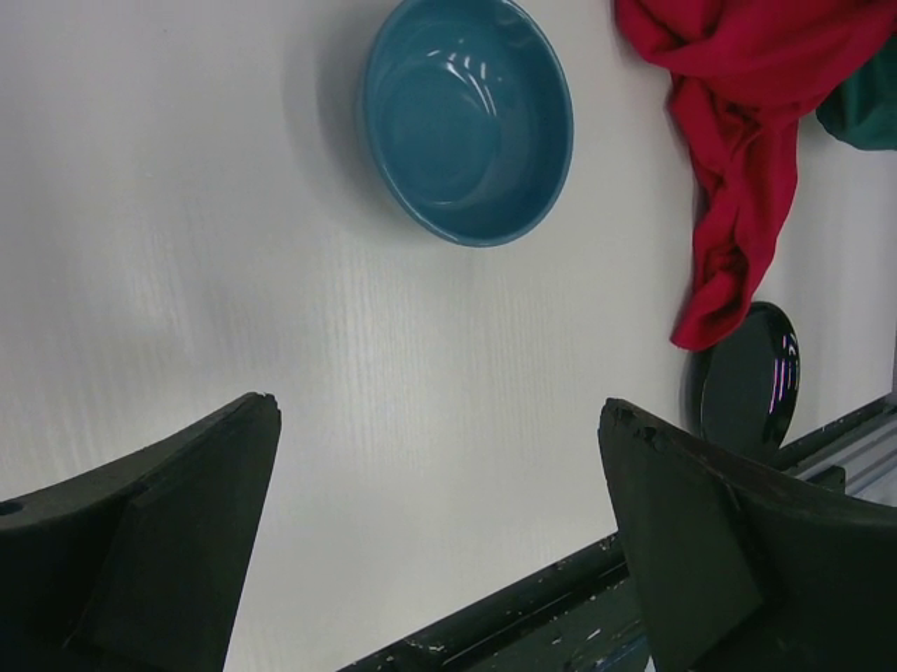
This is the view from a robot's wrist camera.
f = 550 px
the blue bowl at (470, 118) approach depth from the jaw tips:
0.19 m
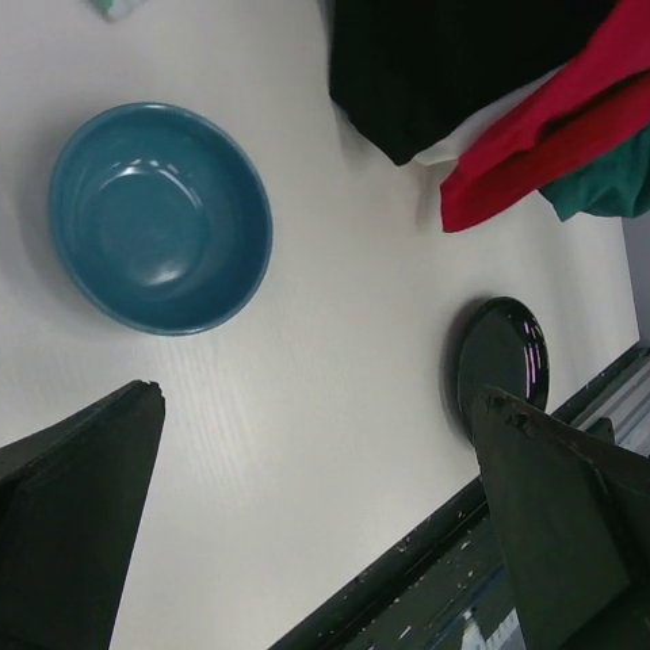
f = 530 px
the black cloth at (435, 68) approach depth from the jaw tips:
0.30 m
